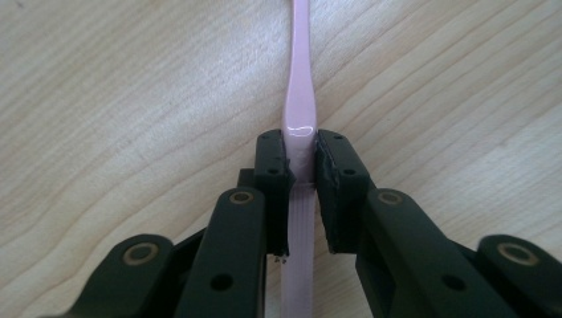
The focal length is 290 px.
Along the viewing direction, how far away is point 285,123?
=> About 9.5 cm from the camera.
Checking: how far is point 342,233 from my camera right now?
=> Depth: 8.2 cm.
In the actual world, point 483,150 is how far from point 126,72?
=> Close to 15.0 cm.
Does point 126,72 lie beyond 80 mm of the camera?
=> yes
